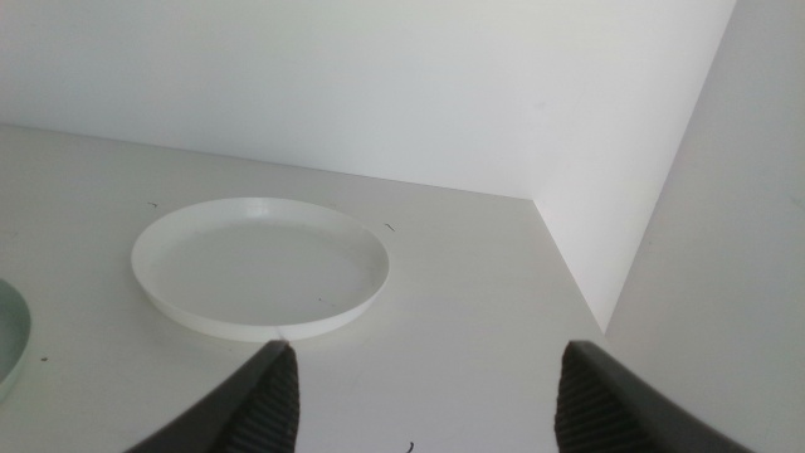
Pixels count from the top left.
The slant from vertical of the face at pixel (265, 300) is 89 deg.
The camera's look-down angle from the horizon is 26 deg.
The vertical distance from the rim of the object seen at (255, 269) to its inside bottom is 0.7 inches.
